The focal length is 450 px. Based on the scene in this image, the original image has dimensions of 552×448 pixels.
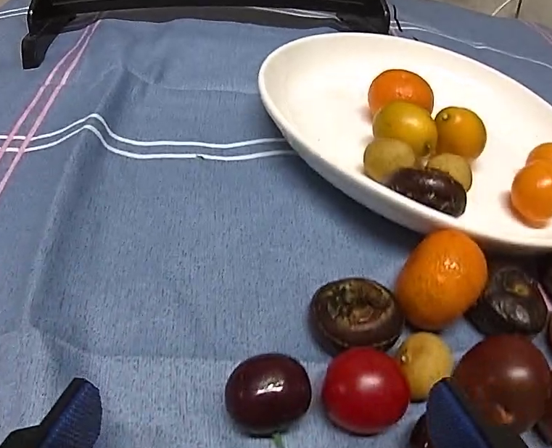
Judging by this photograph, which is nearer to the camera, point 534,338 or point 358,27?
point 534,338

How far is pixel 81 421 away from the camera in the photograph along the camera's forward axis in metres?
0.092

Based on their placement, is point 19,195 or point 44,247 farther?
point 19,195

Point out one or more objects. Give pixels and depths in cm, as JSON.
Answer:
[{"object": "white oval plate", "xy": [319, 92], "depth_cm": 31.7}, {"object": "red tomato", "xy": [364, 390], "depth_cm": 14.0}, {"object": "dark cherry", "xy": [268, 393], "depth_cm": 13.7}]

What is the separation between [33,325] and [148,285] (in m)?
0.054

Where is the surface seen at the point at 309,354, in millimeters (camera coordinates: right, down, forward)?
(14, 52, 174)

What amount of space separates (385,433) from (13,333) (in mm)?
151

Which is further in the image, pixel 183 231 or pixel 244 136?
pixel 244 136

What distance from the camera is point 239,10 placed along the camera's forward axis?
469 millimetres

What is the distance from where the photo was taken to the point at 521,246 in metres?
0.188

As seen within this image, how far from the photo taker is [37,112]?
281 mm

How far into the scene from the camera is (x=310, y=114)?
292 millimetres

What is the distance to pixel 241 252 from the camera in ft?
0.686

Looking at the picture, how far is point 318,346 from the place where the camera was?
17.7 centimetres

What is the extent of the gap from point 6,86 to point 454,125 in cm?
34.0

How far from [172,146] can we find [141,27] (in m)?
0.214

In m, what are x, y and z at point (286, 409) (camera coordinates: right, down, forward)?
(0.004, 0.061, 0.138)

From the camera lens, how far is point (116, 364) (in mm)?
158
